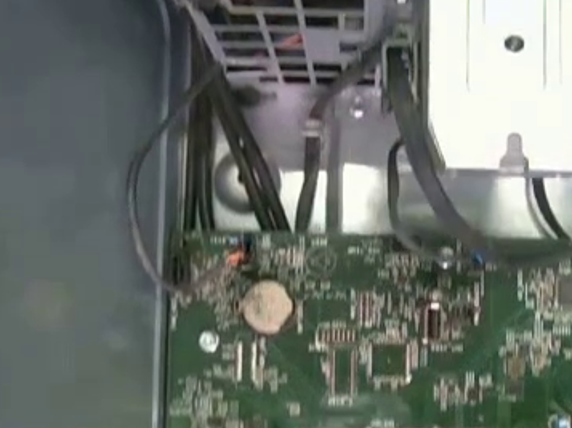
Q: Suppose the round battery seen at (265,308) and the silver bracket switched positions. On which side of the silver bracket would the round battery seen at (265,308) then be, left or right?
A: right
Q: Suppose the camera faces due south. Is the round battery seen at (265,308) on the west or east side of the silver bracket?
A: east
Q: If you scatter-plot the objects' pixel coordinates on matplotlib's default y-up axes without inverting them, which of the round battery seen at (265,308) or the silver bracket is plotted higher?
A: the round battery
